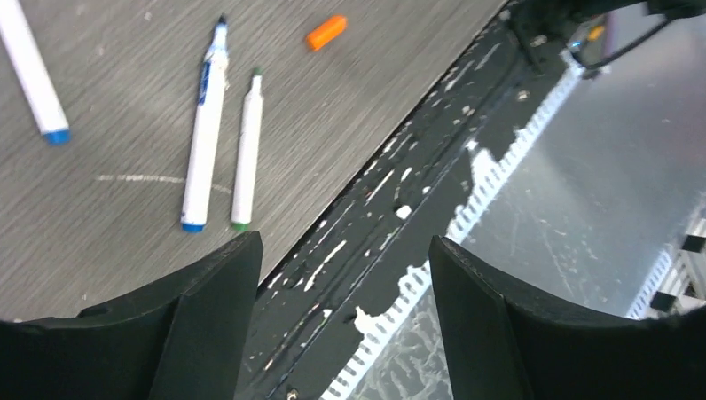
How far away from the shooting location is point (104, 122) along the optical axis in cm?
22.2

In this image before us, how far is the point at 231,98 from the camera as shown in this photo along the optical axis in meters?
0.255

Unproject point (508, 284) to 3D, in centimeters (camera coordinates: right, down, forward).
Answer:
(3.8, 2.1, 9.4)

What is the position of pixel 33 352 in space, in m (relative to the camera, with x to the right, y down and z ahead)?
(-0.039, 0.019, 0.046)

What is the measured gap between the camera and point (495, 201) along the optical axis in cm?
38.7

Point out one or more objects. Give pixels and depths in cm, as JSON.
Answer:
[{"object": "black base rail", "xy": [399, 196], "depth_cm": 33.2}, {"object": "blue-ended pen", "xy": [204, 125], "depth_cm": 23.8}, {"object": "green-ended pen", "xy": [247, 152], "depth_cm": 25.9}]

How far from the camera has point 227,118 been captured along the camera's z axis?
0.256 metres

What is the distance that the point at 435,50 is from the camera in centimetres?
33.1

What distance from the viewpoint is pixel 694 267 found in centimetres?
61.8

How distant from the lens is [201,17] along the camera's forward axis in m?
0.240

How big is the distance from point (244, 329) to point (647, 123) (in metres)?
0.597

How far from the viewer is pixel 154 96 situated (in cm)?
23.3

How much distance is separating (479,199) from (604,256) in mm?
251

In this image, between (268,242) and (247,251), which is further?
(268,242)

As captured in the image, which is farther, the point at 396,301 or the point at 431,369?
the point at 431,369

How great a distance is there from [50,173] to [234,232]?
0.110 meters

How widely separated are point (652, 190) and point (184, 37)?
61.5cm

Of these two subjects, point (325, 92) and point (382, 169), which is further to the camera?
point (382, 169)
